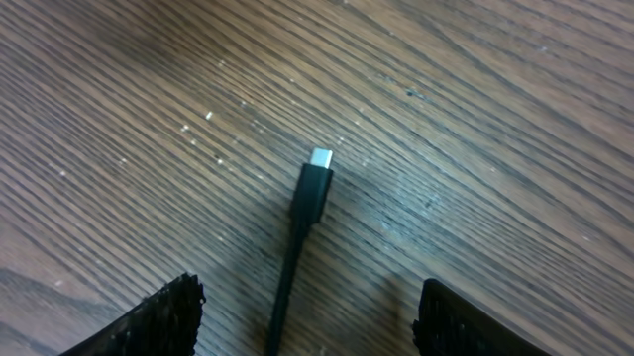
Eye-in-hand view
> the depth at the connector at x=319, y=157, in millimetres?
121 mm
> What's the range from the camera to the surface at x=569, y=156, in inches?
4.9 in
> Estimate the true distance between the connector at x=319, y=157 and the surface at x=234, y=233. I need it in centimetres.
4.3 cm
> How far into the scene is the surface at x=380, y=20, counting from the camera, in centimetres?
13.5 cm
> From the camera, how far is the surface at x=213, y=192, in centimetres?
12.4 cm
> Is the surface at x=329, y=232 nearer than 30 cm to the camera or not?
Yes
